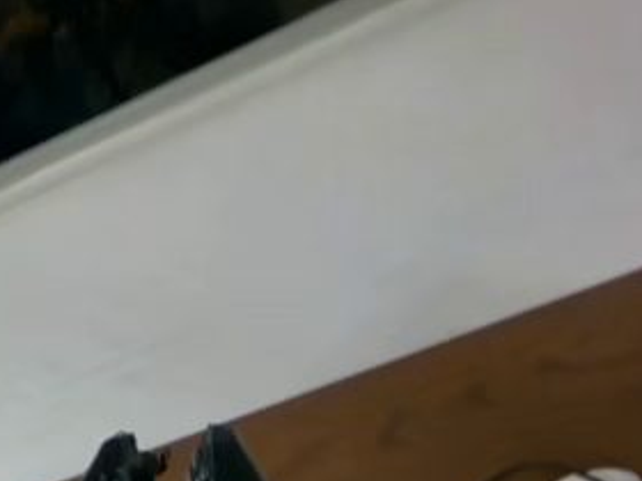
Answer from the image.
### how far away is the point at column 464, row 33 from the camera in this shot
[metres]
0.663

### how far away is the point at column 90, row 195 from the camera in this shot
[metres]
0.664

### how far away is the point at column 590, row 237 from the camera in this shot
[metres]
0.800

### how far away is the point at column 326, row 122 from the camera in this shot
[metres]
0.678

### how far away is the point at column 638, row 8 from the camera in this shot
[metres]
0.684

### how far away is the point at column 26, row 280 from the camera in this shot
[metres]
0.694

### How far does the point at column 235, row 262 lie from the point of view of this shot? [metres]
0.733

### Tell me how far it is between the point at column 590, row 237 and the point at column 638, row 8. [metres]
0.222

